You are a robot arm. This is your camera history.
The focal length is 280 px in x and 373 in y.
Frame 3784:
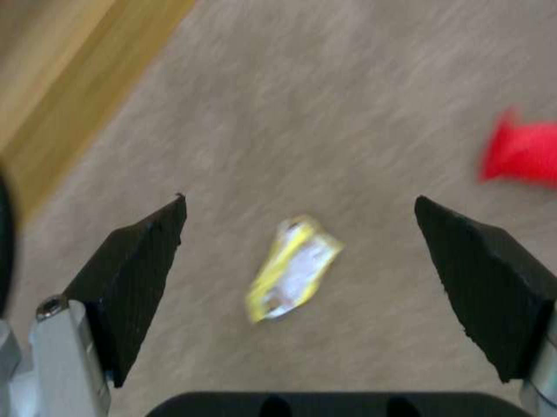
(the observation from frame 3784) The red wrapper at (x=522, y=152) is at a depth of 0.263 meters.
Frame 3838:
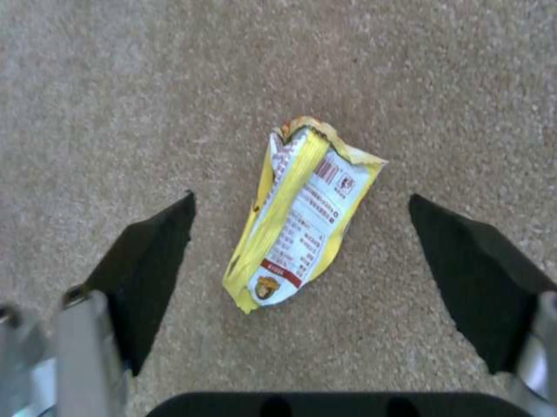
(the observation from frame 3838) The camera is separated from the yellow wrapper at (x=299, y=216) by 0.170 meters.
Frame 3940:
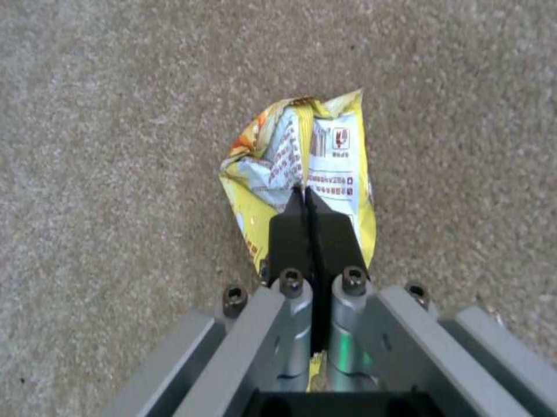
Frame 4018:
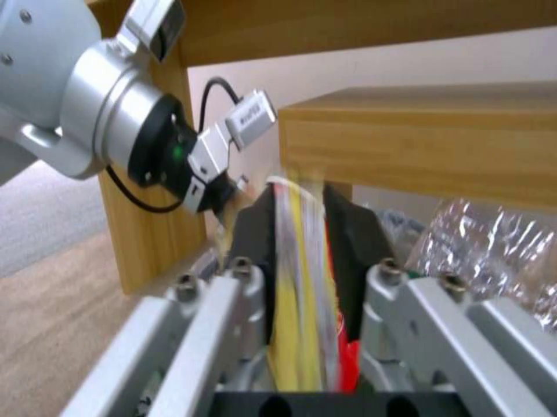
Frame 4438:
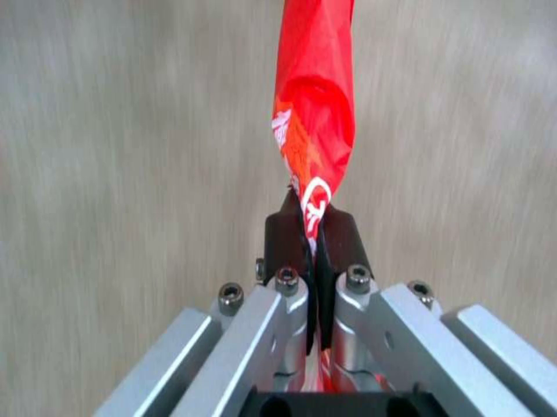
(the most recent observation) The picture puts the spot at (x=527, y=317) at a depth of 0.346 meters.
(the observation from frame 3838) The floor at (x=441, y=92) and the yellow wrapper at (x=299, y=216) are 0.099 meters apart.
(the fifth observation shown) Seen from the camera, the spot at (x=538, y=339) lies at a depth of 0.343 meters.
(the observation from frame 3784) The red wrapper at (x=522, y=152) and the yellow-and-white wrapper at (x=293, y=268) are 0.236 meters apart.
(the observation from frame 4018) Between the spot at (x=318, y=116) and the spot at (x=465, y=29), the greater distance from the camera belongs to the spot at (x=465, y=29).
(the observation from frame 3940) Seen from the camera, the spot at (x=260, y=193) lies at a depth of 0.146 meters.
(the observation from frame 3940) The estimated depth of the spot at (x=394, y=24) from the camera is 0.145 meters.
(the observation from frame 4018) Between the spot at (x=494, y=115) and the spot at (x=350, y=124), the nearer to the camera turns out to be the spot at (x=494, y=115).
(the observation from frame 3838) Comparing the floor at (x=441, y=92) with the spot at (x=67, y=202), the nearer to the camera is the floor at (x=441, y=92).
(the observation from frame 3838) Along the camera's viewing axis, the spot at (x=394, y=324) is 0.166 meters out.
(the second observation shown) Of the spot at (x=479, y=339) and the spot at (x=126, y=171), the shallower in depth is the spot at (x=479, y=339).
